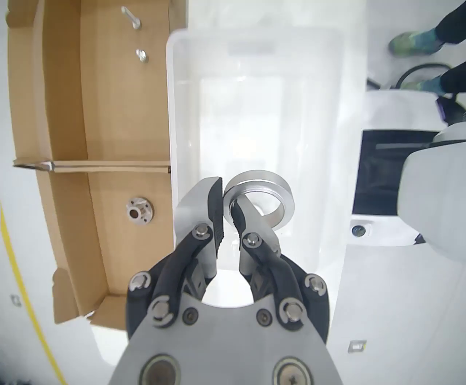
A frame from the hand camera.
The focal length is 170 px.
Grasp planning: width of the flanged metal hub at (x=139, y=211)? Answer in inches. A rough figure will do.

approx. 2 inches

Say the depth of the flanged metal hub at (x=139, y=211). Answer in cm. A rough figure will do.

approx. 32 centimetres

